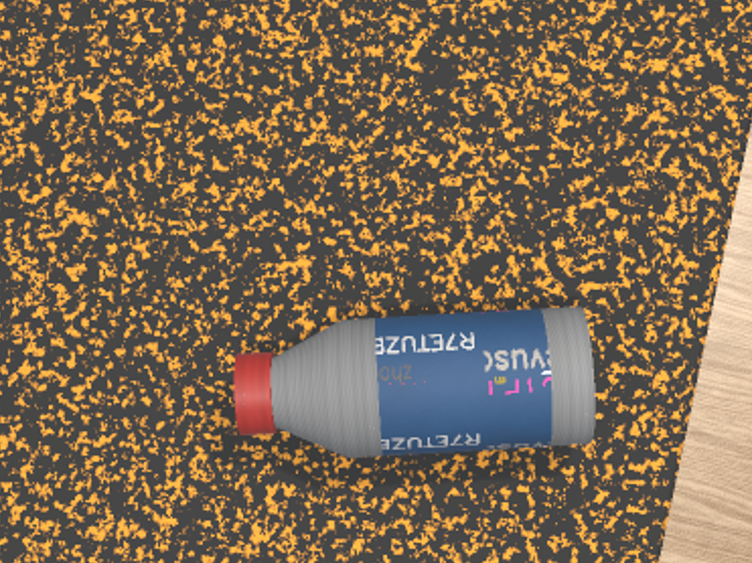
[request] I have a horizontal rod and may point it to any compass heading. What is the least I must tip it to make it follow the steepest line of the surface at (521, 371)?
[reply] About 1°.
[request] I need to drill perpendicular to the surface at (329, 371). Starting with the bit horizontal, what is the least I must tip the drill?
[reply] About 62°.
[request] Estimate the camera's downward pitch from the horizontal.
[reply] About 81°.
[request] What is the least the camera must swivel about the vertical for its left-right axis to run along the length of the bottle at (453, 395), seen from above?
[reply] About 3°.
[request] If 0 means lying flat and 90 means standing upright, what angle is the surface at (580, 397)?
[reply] About 23°.
